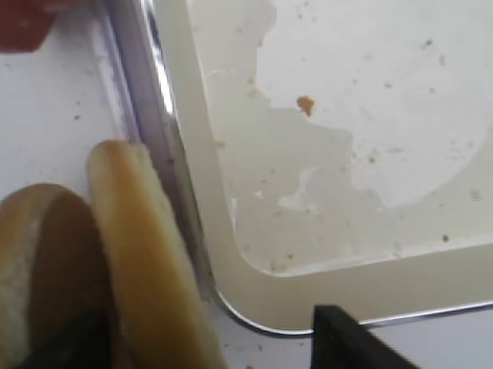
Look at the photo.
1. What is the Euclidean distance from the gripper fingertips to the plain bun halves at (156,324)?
3.2 cm
